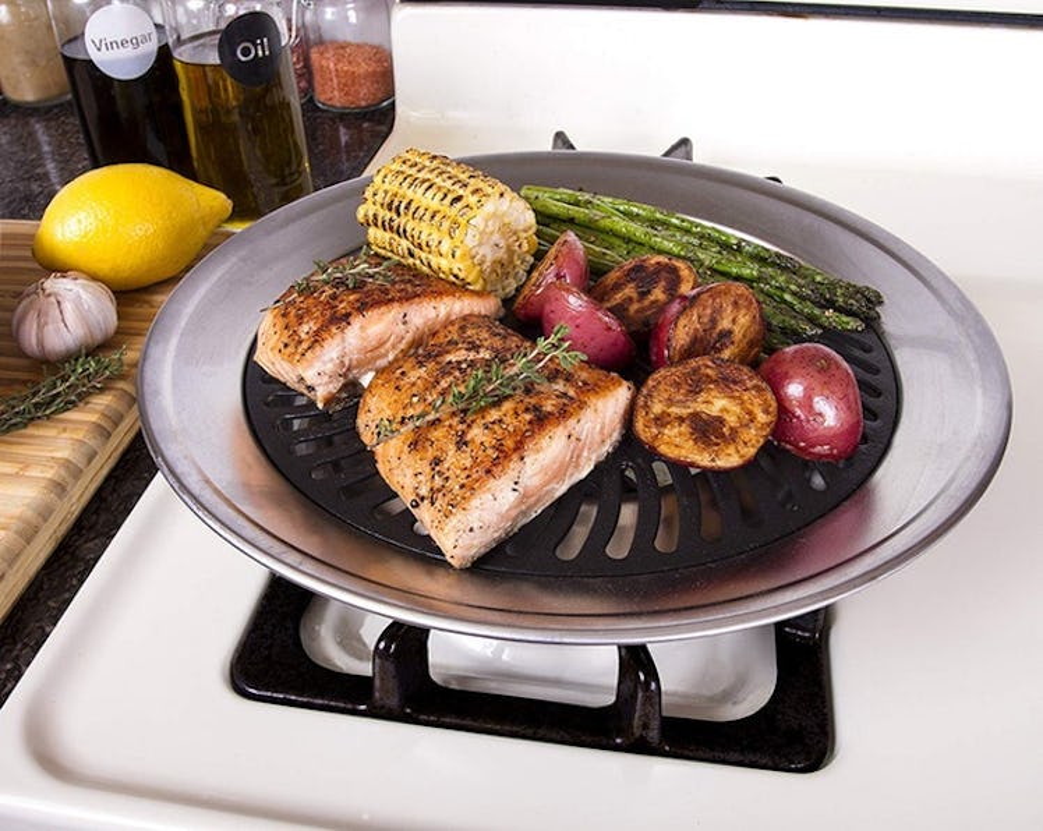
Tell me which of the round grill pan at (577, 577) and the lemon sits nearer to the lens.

the round grill pan

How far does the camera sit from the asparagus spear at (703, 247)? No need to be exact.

0.69 m

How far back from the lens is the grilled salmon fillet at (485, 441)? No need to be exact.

0.55 m

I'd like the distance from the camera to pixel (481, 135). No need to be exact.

0.92 m

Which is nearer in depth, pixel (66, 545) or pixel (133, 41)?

pixel (66, 545)

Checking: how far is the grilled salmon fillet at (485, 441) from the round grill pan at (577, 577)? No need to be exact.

0.06 m

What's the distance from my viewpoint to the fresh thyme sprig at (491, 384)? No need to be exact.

0.56 m

